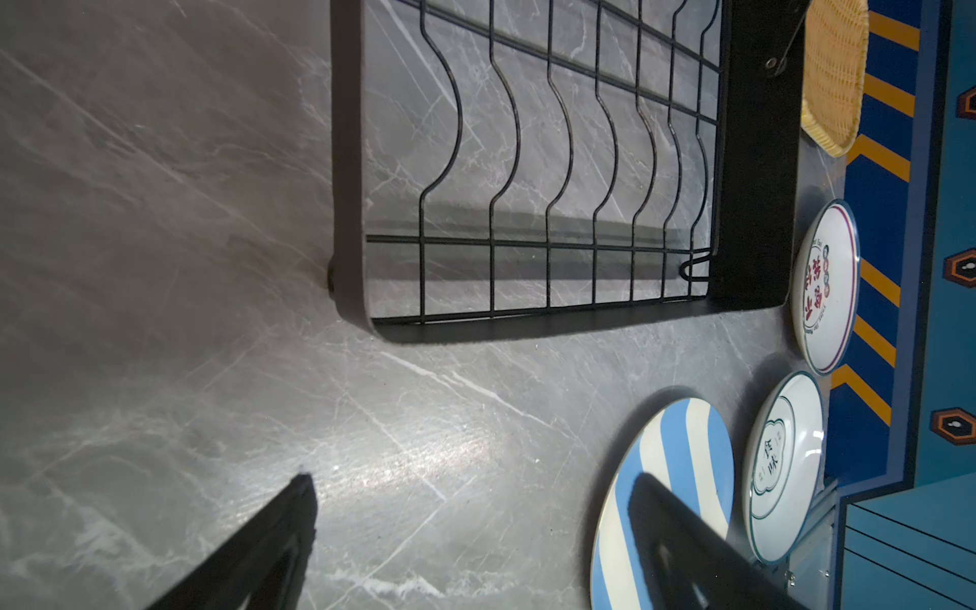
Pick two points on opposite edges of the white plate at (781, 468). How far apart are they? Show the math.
Actual size ~ 21.1 cm
Opposite edges: (767, 563), (795, 373)
Size in the image = sqrt((795 - 767)**2 + (563 - 373)**2) = 192 px
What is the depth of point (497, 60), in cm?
18.2
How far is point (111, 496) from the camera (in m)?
0.120
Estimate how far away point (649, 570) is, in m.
0.087
